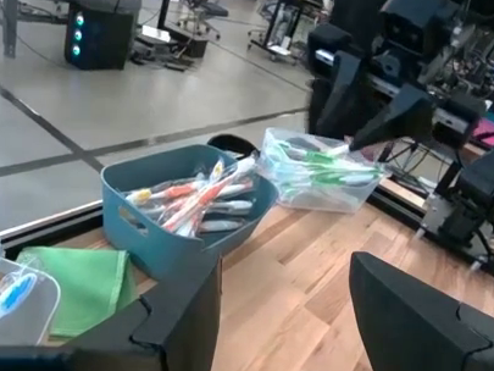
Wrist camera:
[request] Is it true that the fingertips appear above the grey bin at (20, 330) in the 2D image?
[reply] Yes
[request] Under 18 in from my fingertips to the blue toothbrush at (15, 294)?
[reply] Yes
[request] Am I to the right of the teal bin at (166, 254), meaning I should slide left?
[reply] Yes
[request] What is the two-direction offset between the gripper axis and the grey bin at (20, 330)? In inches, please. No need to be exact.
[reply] Left 6 in, down 4 in
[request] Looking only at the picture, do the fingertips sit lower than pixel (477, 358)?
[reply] No
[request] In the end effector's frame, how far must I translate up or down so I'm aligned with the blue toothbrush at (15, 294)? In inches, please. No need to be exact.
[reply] Down 4 in
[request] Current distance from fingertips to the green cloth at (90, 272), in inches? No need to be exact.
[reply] 13 in
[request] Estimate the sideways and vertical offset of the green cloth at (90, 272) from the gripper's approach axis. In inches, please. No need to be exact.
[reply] Left 6 in, down 5 in
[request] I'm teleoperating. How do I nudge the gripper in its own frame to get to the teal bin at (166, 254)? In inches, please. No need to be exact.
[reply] Left 4 in, down 5 in, forward 10 in
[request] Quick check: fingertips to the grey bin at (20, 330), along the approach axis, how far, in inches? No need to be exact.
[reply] 5 in
